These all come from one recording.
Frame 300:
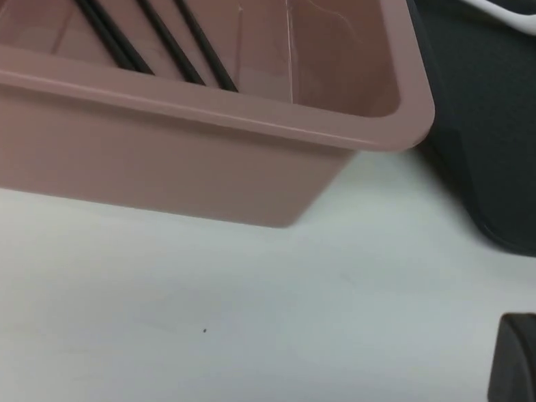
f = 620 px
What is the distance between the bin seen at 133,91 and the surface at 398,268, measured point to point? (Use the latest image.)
Approx. 159 millimetres
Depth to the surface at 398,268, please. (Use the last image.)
Approx. 295 millimetres
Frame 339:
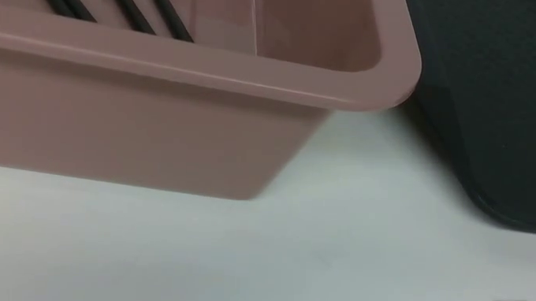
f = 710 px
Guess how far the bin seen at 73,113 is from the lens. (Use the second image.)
Approx. 236 millimetres
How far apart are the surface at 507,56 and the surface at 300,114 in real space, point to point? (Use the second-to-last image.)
Approx. 316 millimetres
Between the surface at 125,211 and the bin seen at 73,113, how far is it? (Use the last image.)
Approx. 52 millimetres
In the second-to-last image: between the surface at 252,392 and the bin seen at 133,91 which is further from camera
The surface at 252,392
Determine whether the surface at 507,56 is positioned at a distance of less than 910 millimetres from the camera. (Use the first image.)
Yes
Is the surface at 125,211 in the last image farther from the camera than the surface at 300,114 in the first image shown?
Yes
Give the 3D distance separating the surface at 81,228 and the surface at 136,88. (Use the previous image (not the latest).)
Approx. 91 millimetres
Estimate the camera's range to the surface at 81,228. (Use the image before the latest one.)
Approx. 266 millimetres
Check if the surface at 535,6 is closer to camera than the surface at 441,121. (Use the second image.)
No
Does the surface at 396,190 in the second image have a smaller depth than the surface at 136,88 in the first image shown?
No
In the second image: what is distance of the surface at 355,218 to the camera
Approx. 304 millimetres
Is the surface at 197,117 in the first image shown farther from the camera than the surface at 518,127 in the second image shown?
No
